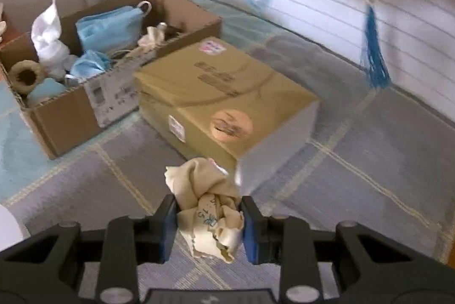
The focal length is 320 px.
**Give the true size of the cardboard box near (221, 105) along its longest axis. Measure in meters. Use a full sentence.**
End to end, the cardboard box near (221, 105) spans about 0.147 meters.

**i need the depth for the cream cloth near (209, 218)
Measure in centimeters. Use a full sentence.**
Measured from the camera, the cream cloth near (209, 218) is 13.6 centimeters away.

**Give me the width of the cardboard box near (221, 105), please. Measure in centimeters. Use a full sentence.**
Measured across, the cardboard box near (221, 105) comes to 10.4 centimeters.

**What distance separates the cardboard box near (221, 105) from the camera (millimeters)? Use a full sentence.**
From the lens, the cardboard box near (221, 105) is about 236 millimeters away.

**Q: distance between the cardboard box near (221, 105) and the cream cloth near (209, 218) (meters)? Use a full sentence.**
The Euclidean distance from the cardboard box near (221, 105) to the cream cloth near (209, 218) measures 0.115 meters.

